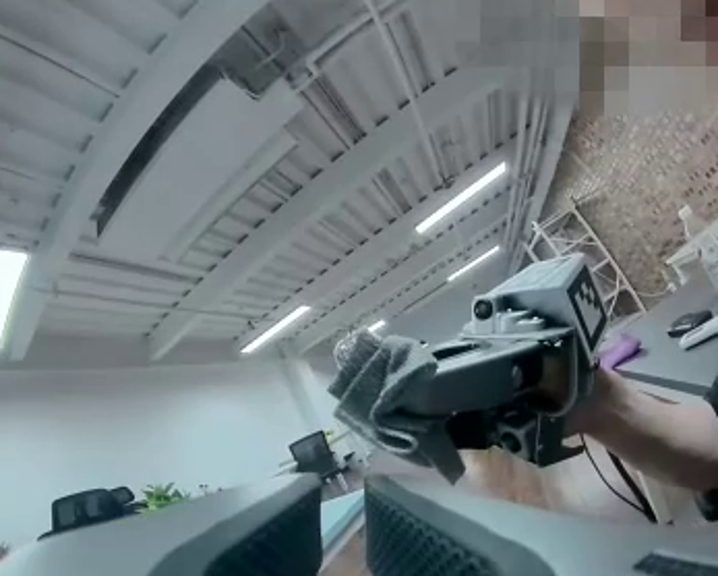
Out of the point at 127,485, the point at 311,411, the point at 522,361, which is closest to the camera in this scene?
the point at 522,361

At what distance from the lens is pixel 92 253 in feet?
7.91

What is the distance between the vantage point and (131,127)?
62.09 inches

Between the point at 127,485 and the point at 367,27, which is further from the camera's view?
the point at 127,485

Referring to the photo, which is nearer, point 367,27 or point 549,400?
point 549,400

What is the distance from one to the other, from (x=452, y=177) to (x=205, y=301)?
4.05 m

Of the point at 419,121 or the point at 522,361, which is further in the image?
the point at 419,121

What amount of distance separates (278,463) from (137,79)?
5.32 m

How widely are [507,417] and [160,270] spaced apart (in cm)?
378.0

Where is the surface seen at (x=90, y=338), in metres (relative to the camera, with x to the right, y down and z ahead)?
(-3.502, 0.597, 3.264)

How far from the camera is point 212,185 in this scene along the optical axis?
7.570 feet

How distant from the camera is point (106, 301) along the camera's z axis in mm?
2997

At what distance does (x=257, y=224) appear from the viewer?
349.0cm

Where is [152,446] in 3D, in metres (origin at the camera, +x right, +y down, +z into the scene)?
(-2.607, 1.959, 3.184)

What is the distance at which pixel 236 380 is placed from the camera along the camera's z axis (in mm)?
5099

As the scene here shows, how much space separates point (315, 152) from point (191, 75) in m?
1.59

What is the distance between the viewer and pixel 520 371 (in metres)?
0.18

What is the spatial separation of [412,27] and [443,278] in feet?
15.21

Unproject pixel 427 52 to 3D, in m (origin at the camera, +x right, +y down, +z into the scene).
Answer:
(0.646, -2.209, 2.580)

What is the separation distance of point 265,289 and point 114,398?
8.677ft

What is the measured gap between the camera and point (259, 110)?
6.467 feet

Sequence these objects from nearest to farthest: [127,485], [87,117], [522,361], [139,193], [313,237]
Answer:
[522,361]
[87,117]
[139,193]
[127,485]
[313,237]

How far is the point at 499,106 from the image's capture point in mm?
3771
